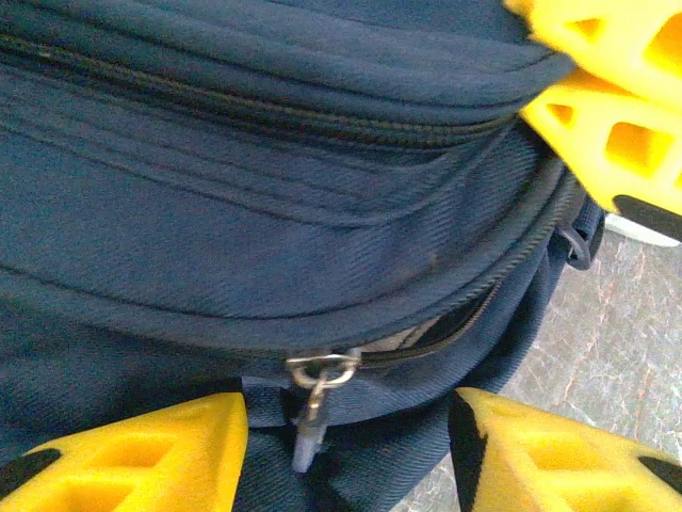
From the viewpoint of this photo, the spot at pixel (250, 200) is 0.071m away.
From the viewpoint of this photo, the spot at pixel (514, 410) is 0.079m away.
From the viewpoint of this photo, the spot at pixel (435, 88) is 0.062m away.
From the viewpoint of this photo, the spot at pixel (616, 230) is 0.346m away.
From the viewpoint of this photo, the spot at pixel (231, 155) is 0.071m away.
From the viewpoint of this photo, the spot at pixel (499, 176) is 0.083m away.
